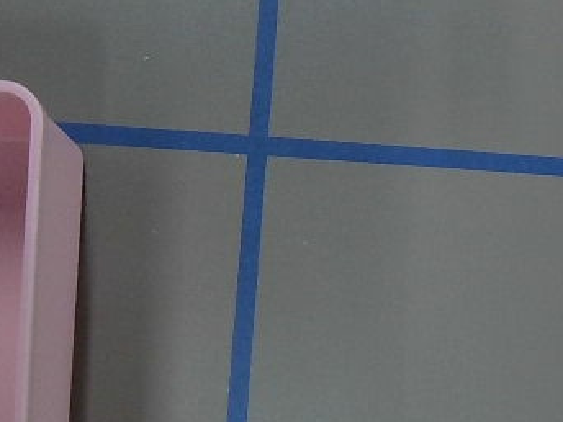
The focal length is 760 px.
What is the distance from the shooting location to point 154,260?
393 mm

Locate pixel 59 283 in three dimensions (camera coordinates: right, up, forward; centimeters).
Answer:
(-9.6, -3.1, 34.3)

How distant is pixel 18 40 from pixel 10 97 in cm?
10.8

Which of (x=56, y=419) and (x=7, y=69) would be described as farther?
(x=7, y=69)

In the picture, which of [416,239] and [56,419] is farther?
[416,239]

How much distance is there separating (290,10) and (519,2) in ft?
0.407

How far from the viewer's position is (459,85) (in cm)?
39.5

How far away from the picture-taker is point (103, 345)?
39.2 cm

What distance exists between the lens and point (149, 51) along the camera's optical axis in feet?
1.296

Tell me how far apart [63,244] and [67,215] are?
1.6cm

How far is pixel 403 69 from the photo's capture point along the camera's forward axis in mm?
395

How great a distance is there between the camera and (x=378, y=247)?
1.289 ft

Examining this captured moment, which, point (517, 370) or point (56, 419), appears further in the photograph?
point (517, 370)

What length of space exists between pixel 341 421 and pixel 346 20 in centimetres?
20.8

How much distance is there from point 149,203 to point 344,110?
0.364 feet

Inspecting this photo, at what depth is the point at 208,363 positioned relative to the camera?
0.391 metres

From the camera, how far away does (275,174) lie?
39.4 cm

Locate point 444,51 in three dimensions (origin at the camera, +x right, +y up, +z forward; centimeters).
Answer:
(8.7, 8.5, 39.5)

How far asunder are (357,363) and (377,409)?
0.084ft

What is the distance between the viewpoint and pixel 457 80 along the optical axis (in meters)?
0.395

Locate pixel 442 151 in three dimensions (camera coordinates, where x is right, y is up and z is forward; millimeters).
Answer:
(85, 32, 394)
